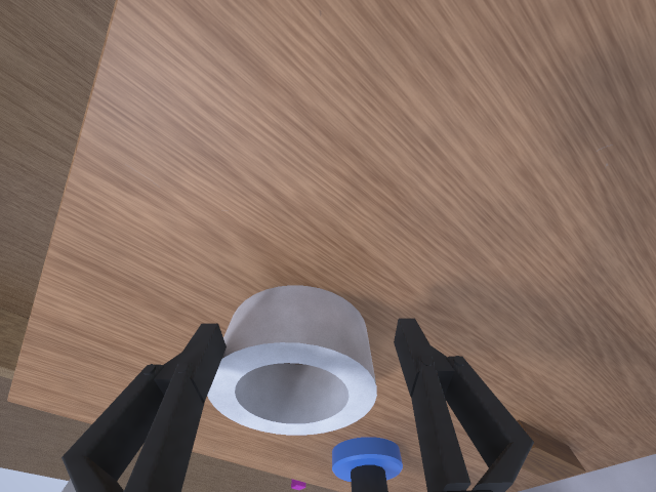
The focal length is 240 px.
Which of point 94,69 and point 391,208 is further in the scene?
point 94,69

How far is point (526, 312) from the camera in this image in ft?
0.626

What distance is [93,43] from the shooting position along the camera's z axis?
2.477 feet

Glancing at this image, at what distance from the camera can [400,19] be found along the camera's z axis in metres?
0.102

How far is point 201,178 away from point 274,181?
0.132 ft

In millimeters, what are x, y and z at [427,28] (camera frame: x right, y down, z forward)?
(42, -92, 103)

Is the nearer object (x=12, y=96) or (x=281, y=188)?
(x=281, y=188)

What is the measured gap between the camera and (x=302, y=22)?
10.2cm

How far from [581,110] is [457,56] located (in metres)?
0.069

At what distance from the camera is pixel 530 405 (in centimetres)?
26.5

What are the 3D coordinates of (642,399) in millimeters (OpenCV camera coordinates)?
(333, 163, 259)

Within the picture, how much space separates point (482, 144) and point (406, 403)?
25.9 cm

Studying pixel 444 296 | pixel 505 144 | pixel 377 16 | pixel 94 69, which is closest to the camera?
pixel 377 16

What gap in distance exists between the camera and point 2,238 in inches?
43.73

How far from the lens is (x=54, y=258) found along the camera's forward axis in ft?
0.534

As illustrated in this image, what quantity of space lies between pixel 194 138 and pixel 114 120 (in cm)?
3.8

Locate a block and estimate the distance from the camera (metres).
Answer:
(549,456), 0.272 metres

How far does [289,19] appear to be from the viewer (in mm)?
101
